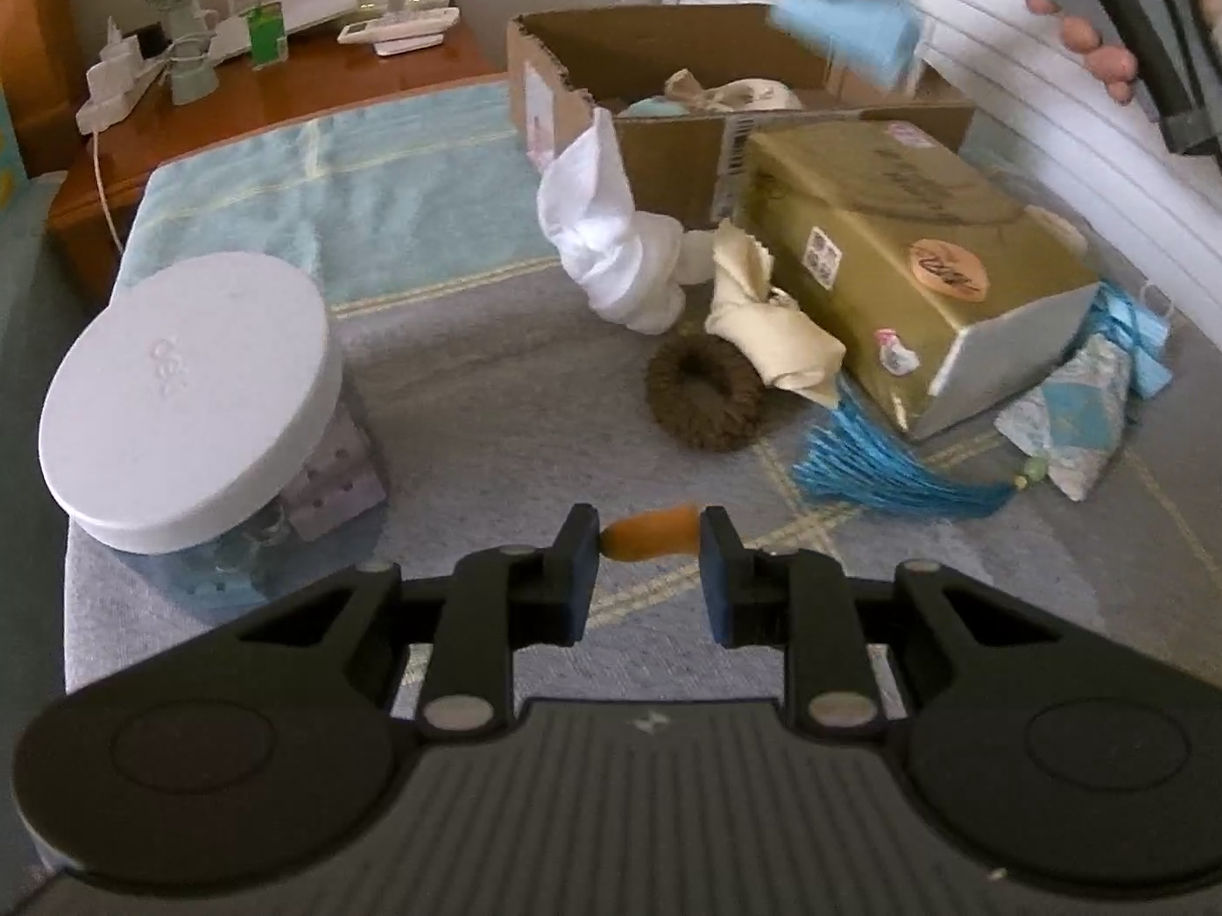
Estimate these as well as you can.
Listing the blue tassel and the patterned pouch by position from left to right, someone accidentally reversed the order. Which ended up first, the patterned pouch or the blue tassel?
the patterned pouch
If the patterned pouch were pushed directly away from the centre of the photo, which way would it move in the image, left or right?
right
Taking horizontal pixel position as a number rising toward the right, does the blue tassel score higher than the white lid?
yes
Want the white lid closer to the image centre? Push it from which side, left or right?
left
